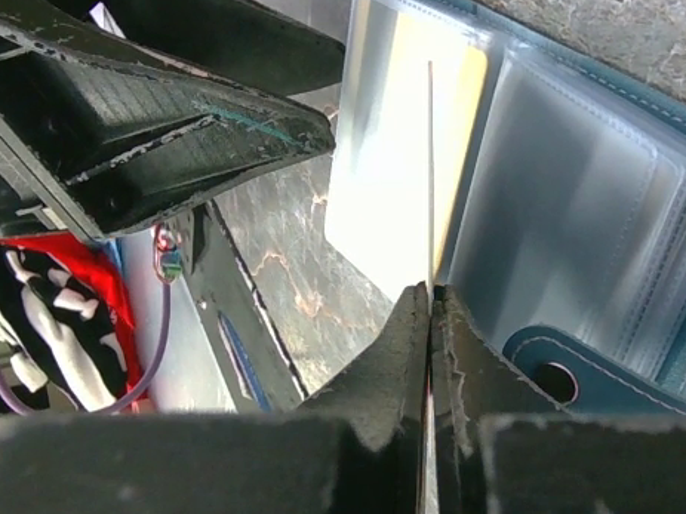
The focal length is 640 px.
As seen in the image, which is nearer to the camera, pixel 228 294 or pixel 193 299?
pixel 228 294

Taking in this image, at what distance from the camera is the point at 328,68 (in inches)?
9.36

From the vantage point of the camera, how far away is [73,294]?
0.92 meters

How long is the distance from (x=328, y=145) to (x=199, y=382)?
0.42m

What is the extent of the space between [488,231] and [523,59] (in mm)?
45

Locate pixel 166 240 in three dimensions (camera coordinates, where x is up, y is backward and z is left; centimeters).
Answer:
(1.5, -56.4, 14.4)

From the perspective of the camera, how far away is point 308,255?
31.4cm

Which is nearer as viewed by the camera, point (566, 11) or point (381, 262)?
point (566, 11)

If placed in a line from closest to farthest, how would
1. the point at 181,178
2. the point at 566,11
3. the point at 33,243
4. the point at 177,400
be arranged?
the point at 566,11 → the point at 181,178 → the point at 177,400 → the point at 33,243

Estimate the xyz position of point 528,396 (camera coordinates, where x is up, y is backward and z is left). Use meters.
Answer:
(-0.018, -0.081, -0.024)

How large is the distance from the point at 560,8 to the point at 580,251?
5.8cm

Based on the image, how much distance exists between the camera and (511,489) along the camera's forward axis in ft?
0.10

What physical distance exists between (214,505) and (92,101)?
190 mm

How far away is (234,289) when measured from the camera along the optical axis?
0.44m

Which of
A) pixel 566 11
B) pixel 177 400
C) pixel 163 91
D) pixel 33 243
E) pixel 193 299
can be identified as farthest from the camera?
pixel 33 243

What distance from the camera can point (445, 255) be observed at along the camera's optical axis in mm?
181

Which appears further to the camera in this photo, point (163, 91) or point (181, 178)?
point (181, 178)

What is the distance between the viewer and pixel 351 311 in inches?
11.08

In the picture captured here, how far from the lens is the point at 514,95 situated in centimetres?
14.7

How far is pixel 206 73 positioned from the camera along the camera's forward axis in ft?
0.65

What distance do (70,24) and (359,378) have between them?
0.15 meters

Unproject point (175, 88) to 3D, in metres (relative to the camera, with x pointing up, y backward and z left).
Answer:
(0.050, -0.196, 0.048)
